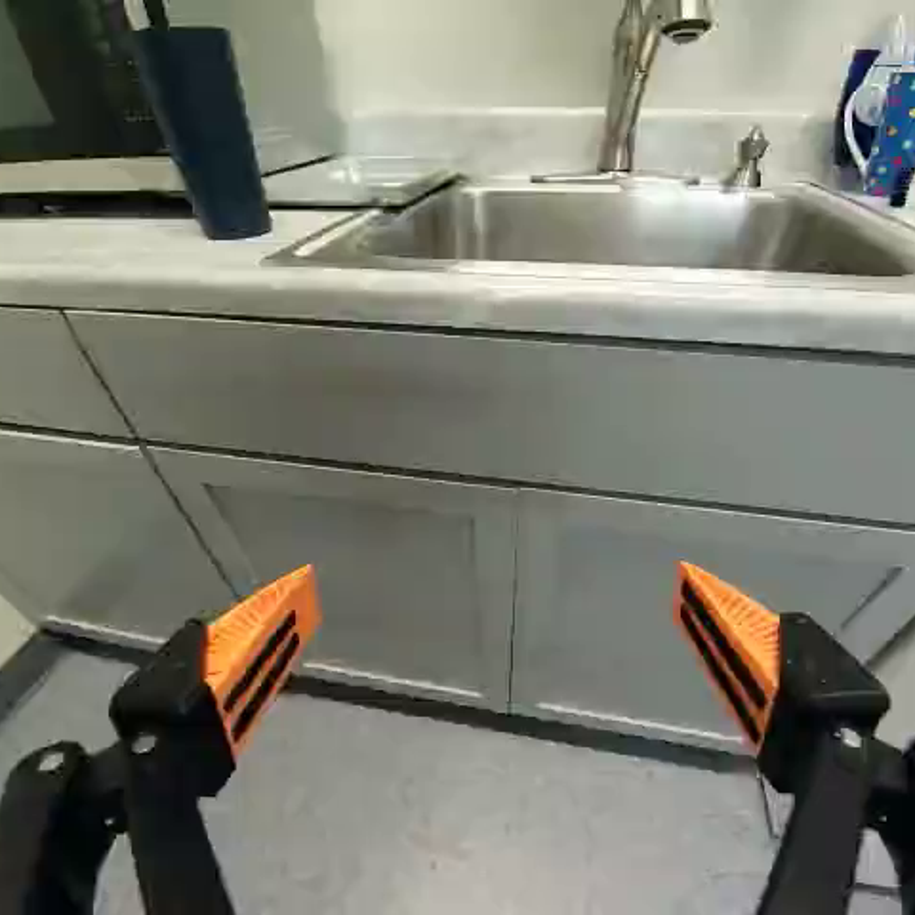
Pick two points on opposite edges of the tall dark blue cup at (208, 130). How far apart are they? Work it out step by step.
Real size: about 8.3 cm
Edge pixels: (164, 141), (249, 121)
Apparent size = sqrt((249 - 164)^2 + (141 - 121)^2) = 87 px
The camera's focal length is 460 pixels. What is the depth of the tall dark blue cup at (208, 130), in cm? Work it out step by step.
Distance from the camera = focal length * real size / apparent size = 460 * 8.3 / 87 = 43.9 cm
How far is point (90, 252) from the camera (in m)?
0.458
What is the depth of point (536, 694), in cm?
82.8
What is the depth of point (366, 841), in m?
0.834
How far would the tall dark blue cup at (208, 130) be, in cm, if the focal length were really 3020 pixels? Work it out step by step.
Distance from the camera = focal length * real size / apparent size = 3020 * 8.3 / 87 = 288.1 cm
